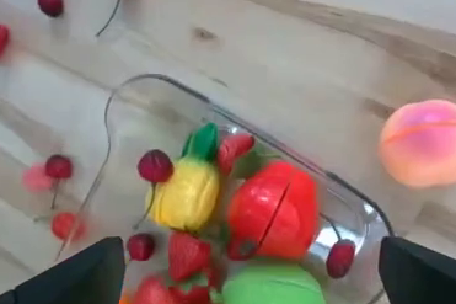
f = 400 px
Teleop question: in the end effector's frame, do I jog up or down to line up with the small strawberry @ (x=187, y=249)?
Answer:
Down
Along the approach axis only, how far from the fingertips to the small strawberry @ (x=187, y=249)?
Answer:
About 14.6 cm
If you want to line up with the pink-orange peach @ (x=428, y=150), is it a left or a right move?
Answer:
Right
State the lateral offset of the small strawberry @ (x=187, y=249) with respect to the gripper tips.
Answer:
3.7 cm left
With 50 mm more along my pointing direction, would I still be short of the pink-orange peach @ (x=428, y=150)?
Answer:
Yep
